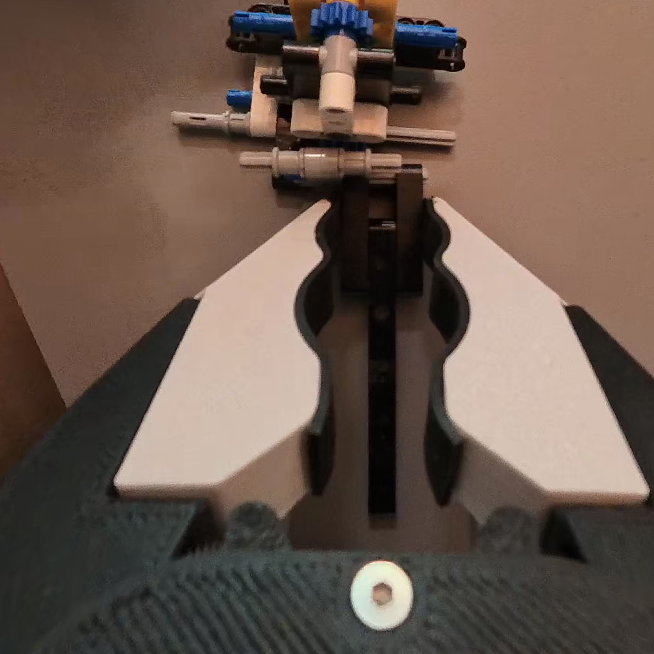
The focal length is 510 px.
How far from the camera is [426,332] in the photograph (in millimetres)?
156

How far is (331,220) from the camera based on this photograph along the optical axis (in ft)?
0.393

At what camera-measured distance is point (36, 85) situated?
159mm

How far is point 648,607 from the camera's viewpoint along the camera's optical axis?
51 mm

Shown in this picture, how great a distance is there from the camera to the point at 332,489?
162 mm

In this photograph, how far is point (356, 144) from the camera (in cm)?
13.1

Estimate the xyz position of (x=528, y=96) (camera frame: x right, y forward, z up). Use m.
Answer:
(0.066, 0.148, 0.076)

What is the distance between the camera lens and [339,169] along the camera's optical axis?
0.118 m

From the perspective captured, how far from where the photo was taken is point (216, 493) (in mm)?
69

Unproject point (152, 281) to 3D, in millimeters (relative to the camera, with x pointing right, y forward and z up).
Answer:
(-52, 162, 16)

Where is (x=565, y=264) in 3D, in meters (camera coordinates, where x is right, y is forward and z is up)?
(0.077, 0.152, 0.021)

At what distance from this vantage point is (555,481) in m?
0.065

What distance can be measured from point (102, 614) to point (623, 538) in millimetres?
56
